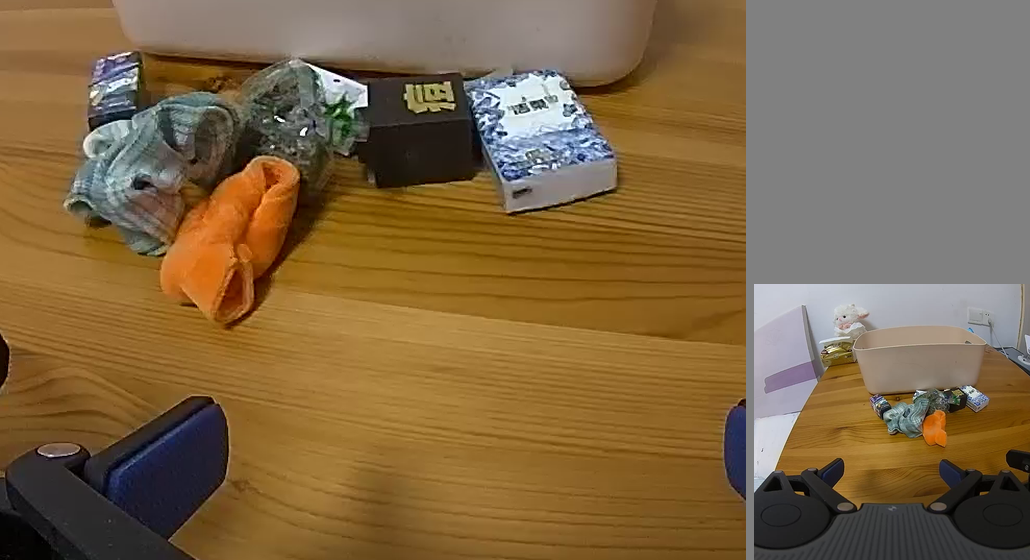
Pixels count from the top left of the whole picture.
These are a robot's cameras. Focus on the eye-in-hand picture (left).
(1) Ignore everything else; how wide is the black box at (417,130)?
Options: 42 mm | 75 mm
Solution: 42 mm
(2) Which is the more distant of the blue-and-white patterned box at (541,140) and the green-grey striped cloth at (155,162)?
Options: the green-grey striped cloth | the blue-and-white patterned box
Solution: the blue-and-white patterned box
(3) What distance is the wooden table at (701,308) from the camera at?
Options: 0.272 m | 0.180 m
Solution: 0.272 m
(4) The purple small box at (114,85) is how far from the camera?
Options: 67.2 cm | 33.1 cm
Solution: 33.1 cm
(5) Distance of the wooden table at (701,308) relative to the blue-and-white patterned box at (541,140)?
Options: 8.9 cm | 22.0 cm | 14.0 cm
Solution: 8.9 cm
